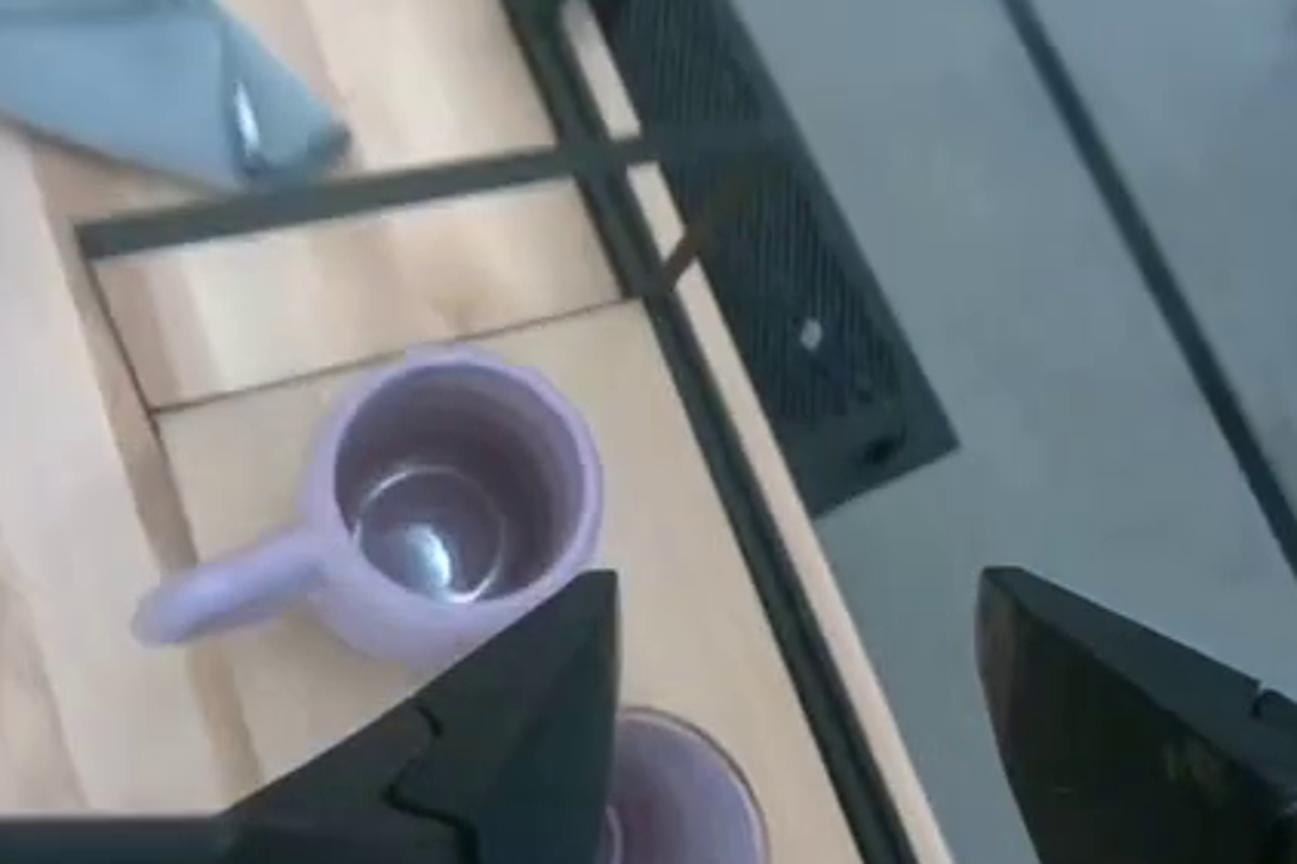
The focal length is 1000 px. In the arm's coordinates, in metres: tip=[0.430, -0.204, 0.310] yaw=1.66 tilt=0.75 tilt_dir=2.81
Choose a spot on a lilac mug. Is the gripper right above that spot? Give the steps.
Lilac mug: pixel (437, 536)
Where the gripper would land: (439, 710)
Gap right in the picture ≈ -0.012 m
Gap up in the picture ≈ 0.059 m
Picture right, in the arm's axes = (cos(yaw), sin(yaw)) = (cos(1.66), sin(1.66)) = (-0.089, 0.996)
Picture up, in the arm's axes = (-sin(yaw), cos(yaw)) = (-0.996, -0.089)
Move = gap right * picture right + gap up * picture up = -0.012 * (-0.089, 0.996) + 0.059 * (-0.996, -0.089) = (-0.058, -0.017) m
New position = tip + move = (0.430, -0.204) + (-0.058, -0.017) = (0.372, -0.221) m
Distance to move = sqrt((-0.058)^2 + (-0.017)^2) = 0.060 m
Lined up (within 0.02 m)? 0.060 >= 0.02, so no
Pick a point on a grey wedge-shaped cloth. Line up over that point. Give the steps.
Grey wedge-shaped cloth: pixel (63, 29)
Where the gripper would land: (439, 710)
Gap right in the picture ≈ -0.175 m
Gap up in the picture ≈ 0.260 m
Picture right, in the arm's axes = (cos(yaw), sin(yaw)) = (cos(1.66), sin(1.66)) = (-0.089, 0.996)
Picture up, in the arm's axes = (-sin(yaw), cos(yaw)) = (-0.996, -0.089)
Move = gap right * picture right + gap up * picture up = -0.175 * (-0.089, 0.996) + 0.260 * (-0.996, -0.089) = (-0.243, -0.197) m
New position = tip + move = (0.430, -0.204) + (-0.243, -0.197) = (0.187, -0.401) m
Distance to move = sqrt((-0.243)^2 + (-0.197)^2) = 0.313 m
Already lined up (within 0.02 m)? 0.313 >= 0.02, so no
